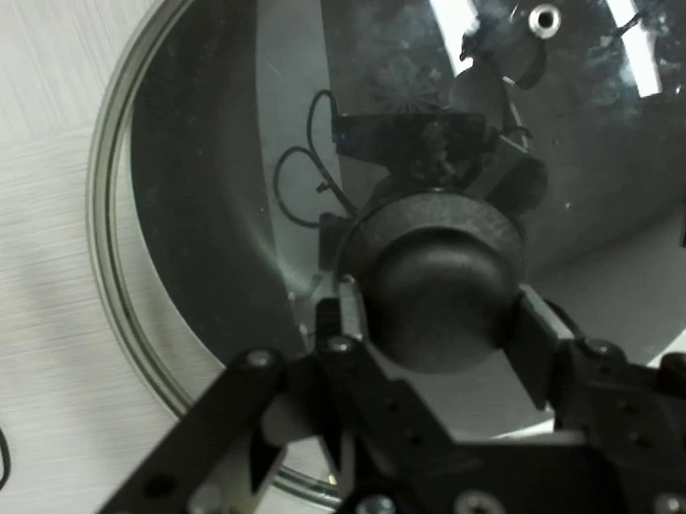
For the log: distance between the lid at (213, 164) and the spot at pixel (241, 382)? A rough figure will do. -> Roughly 137 mm in a straight line.
How far is the spot at pixel (335, 333) from where the picture was taken? A rough figure will do. -> It's 137 mm away.
Say how far the spot at pixel (335, 333) is from the spot at pixel (592, 473). A rough figure will do. -> 67 mm
